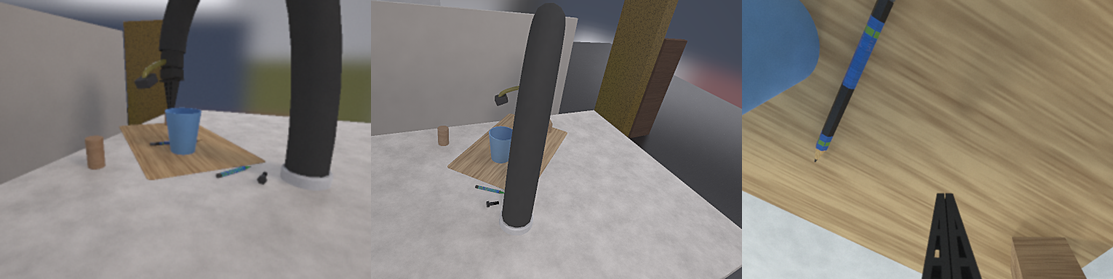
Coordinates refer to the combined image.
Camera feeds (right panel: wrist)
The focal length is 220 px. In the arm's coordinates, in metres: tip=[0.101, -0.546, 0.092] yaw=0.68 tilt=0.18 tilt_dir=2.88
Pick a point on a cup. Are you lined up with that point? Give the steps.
Cup: pixel (743, 44)
Spot straight below the gripper: (947, 151)
Offset right in the image ≈ -0.081 m
Offset up in the image ≈ 0.075 m
Image right, in the arm's axes = (cos(yaw), sin(yaw)) = (cos(0.68), sin(0.68)) = (0.778, 0.629)
Image up, in the arm's axes = (-sin(yaw), cos(yaw)) = (-0.629, 0.778)
Move = offset right × image right + offset up × image up = -0.081 × (0.778, 0.629) + 0.075 × (-0.629, 0.778) = (-0.110, 0.007) m
Target = tip + move = (0.101, -0.546) + (-0.110, 0.007) = (-0.009, -0.539) m
Distance to move = √((-0.110)² + 0.007²) = 0.110 m
Lined up (within 0.02 m)? 0.110 ≥ 0.02, so no
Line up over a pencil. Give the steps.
Pencil: pixel (861, 56)
Spot straight below the gripper: (947, 151)
Offset right in the image ≈ -0.058 m
Offset up in the image ≈ 0.067 m
Image right, in the arm's axes = (cos(yaw), sin(yaw)) = (cos(0.68), sin(0.68)) = (0.778, 0.629)
Image up, in the arm's axes = (-sin(yaw), cos(yaw)) = (-0.629, 0.778)
Move = offset right × image right + offset up × image up = -0.058 × (0.778, 0.629) + 0.067 × (-0.629, 0.778) = (-0.087, 0.016) m
Target = tip + move = (0.101, -0.546) + (-0.087, 0.016) = (0.014, -0.530) m
Distance to move = √((-0.087)² + 0.016²) = 0.088 m
Lined up before the move (within 0.02 m)? 0.088 ≥ 0.02, so no
